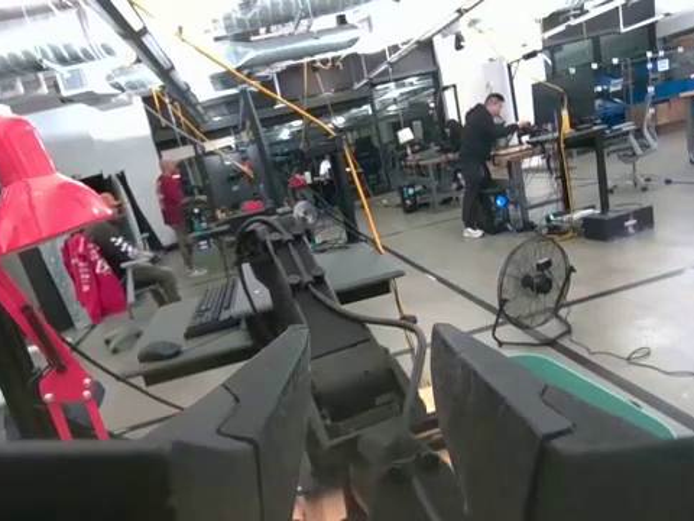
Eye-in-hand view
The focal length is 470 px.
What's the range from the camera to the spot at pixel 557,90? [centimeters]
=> 417.0 cm
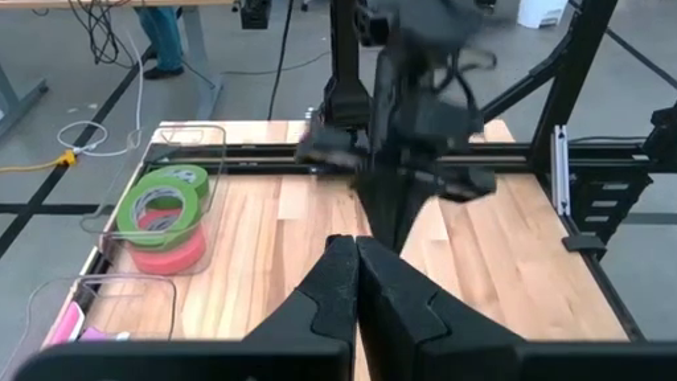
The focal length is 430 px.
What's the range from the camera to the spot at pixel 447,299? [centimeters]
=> 7.3 cm
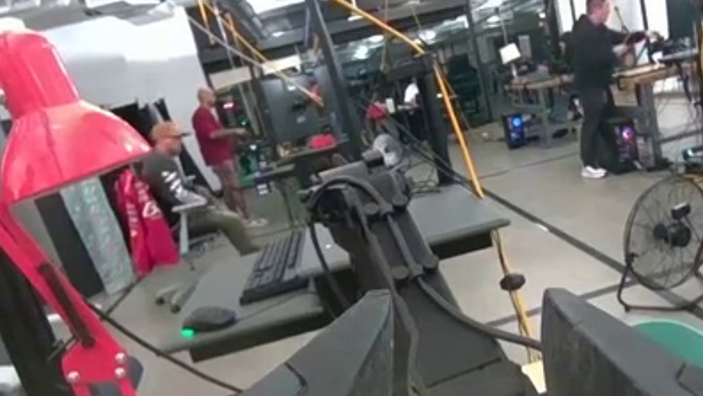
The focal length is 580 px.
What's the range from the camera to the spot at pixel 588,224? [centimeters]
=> 389.8 cm
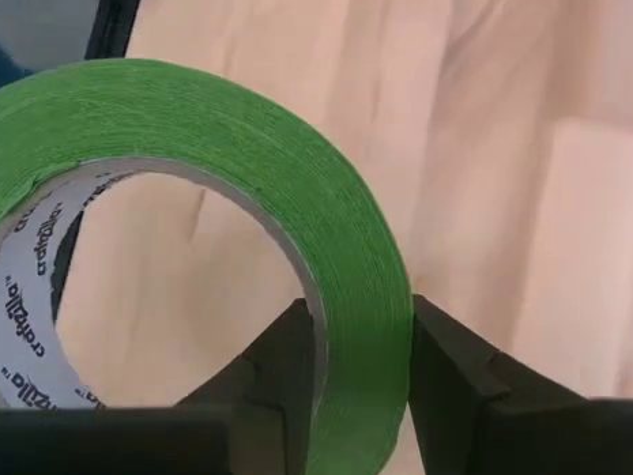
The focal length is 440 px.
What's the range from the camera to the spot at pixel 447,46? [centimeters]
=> 19.8 cm
